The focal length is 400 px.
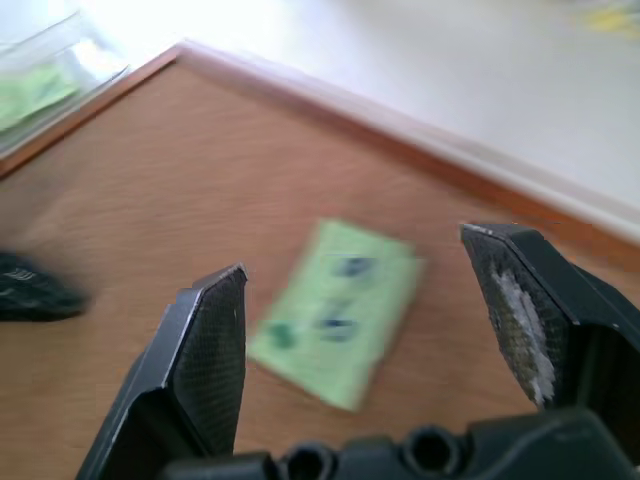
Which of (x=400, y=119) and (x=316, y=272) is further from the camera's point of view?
(x=400, y=119)

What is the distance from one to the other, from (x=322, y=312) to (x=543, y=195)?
13.9 cm

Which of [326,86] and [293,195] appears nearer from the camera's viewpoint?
[293,195]

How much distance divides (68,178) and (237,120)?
4.36 inches

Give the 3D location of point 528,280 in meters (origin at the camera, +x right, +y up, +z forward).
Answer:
(0.038, -0.007, 0.069)

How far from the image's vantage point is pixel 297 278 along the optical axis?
0.629ft

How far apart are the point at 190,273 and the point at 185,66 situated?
0.18 meters

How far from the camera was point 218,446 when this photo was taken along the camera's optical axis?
73 millimetres

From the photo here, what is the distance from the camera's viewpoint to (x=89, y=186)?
0.775 feet

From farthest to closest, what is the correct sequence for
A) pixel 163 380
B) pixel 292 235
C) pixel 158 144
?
pixel 158 144
pixel 292 235
pixel 163 380

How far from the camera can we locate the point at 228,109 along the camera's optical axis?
0.27 m

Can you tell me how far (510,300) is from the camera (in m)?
0.08

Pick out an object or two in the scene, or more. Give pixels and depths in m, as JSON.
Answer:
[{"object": "note", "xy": [340, 310], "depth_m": 0.180}]

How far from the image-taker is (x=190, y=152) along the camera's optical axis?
244mm

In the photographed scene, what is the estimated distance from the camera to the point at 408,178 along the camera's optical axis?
0.725 feet

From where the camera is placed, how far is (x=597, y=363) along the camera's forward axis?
6.0cm

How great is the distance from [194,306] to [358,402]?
0.354 ft

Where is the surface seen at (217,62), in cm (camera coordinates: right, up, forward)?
(-7.5, 13.7, 30.1)
